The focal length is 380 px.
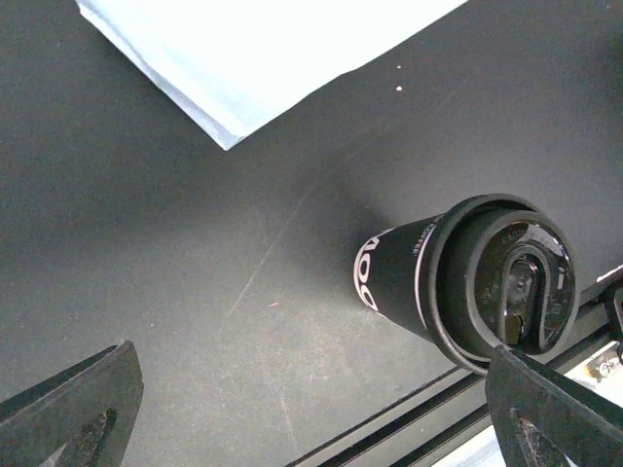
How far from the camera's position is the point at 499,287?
17.0 centimetres

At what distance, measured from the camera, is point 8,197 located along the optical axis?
211mm

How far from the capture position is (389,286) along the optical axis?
8.45 inches

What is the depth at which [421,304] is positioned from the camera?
182mm

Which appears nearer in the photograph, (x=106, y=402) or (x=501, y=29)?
(x=106, y=402)

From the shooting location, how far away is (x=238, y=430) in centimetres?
24.8

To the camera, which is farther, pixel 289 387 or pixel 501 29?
pixel 501 29

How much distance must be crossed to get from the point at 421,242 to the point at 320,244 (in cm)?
9.5

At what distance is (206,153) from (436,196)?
0.179m

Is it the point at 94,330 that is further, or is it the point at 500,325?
the point at 94,330

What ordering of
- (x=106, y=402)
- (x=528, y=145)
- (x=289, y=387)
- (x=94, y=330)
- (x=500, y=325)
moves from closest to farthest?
(x=106, y=402), (x=500, y=325), (x=94, y=330), (x=289, y=387), (x=528, y=145)

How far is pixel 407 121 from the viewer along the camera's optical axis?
0.300 metres

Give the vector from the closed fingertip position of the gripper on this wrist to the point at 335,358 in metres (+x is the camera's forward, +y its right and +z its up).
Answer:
(0.177, 0.016, -0.054)

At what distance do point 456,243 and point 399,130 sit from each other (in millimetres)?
150

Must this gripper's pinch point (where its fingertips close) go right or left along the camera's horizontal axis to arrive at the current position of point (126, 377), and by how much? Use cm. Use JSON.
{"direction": "left", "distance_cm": 4.4}

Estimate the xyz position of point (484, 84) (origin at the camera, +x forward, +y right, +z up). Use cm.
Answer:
(32.8, 14.8, 13.1)

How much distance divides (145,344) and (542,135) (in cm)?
37.0

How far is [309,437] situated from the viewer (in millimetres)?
263

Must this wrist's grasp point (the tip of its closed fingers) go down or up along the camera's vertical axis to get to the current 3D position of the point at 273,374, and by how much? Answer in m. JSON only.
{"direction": "down", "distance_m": 0.060}

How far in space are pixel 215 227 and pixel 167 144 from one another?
0.196ft

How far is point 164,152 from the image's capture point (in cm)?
23.9

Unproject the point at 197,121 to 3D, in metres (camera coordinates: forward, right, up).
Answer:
(0.241, -0.073, 0.073)

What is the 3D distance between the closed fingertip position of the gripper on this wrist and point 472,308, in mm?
96

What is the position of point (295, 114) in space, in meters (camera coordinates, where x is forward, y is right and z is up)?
(0.269, -0.012, 0.086)

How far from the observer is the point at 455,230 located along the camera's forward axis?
0.588ft

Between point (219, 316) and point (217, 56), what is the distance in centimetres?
15.8

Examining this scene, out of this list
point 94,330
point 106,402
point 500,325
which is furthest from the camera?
point 94,330
